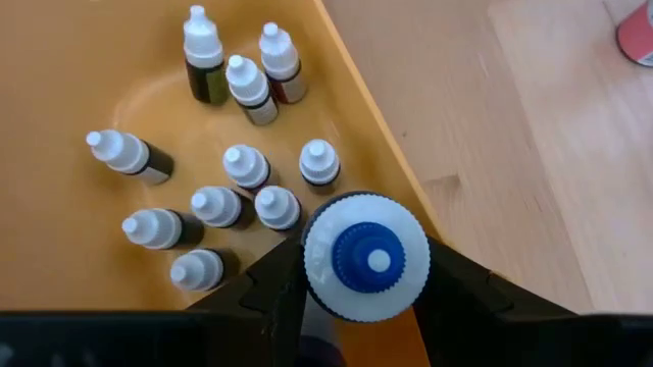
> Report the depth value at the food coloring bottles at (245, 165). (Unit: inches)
5.3 in
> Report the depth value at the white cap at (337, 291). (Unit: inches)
2.9 in
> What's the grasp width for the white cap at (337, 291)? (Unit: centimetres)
2.8 cm
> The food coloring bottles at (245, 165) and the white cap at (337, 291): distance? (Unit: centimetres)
7.8 cm
